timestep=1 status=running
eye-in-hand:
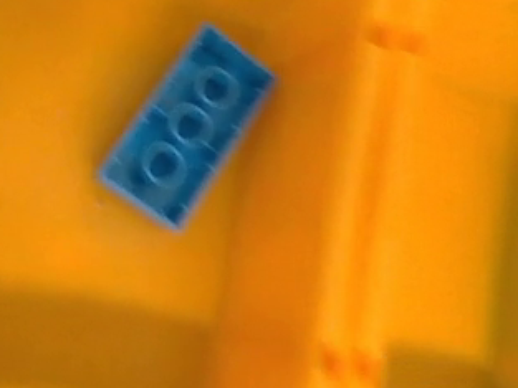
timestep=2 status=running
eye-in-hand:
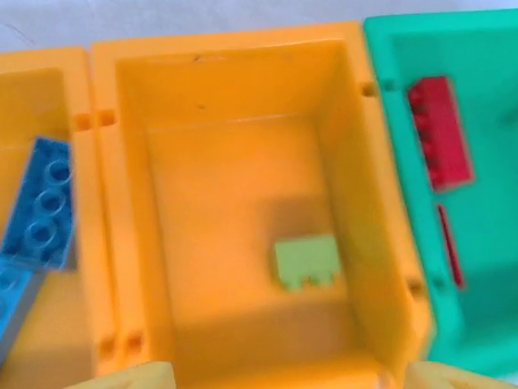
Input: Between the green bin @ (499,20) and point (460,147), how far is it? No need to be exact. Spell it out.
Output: seven centimetres
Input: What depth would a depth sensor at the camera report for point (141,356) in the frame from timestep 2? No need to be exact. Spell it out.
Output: sixteen centimetres
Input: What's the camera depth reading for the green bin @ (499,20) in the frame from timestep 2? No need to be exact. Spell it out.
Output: twenty-one centimetres
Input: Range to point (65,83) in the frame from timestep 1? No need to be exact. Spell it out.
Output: twenty-two centimetres
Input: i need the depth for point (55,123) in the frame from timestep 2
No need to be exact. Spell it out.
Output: twenty-three centimetres
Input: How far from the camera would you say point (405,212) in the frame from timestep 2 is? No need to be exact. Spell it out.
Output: nineteen centimetres
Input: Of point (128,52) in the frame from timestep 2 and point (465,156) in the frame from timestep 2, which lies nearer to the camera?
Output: point (128,52) in the frame from timestep 2
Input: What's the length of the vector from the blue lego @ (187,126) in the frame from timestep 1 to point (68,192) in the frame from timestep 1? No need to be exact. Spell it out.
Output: five centimetres
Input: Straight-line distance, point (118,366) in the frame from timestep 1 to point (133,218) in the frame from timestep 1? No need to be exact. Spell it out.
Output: five centimetres
